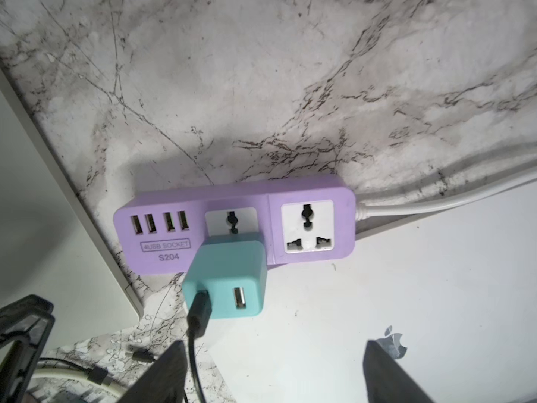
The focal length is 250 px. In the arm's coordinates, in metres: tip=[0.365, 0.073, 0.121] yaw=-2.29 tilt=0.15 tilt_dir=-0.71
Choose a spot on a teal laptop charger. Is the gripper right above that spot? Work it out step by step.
Teal laptop charger: pixel (225, 281)
Where the gripper would land: (278, 255)
Gap right in the picture ≈ -0.027 m
Gap up in the picture ≈ 0.010 m, ignoring height (the point only appears below the landing spot because of the viewpoint)
Picture right, in the arm's axes = (cos(yaw), sin(yaw)) = (cos(-2.29), sin(-2.29)) = (-0.659, -0.752)
Picture up, in the arm's axes = (-sin(yaw), cos(yaw)) = (0.752, -0.659)
Move = gap right × picture right + gap up × picture up = -0.027 × (-0.659, -0.752) + 0.010 × (0.752, -0.659) = (0.025, 0.014) m
Target = tip + move = (0.365, 0.073) + (0.025, 0.014) = (0.390, 0.087) m
Length of the move = √(0.025² + 0.014²) = 0.029 m
Lined up (within 0.02 m)? 0.029 ≥ 0.02, so no
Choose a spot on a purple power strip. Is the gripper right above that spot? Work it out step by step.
Purple power strip: pixel (311, 200)
Where the gripper would land: (278, 255)
Gap right in the picture ≈ 0.020 m
Gap up in the picture ≈ 0.038 m
Picture right, in the arm's axes = (cos(yaw), sin(yaw)) = (cos(-2.29), sin(-2.29)) = (-0.659, -0.752)
Picture up, in the arm's axes = (-sin(yaw), cos(yaw)) = (0.752, -0.659)
Move = gap right × picture right + gap up × picture up = 0.020 × (-0.659, -0.752) + 0.038 × (0.752, -0.659) = (0.015, -0.040) m
Target = tip + move = (0.365, 0.073) + (0.015, -0.040) = (0.380, 0.033) m
Length of the move = √(0.015² + (-0.040)²) = 0.043 m
Lined up (within 0.02 m)? 0.043 ≥ 0.02, so no
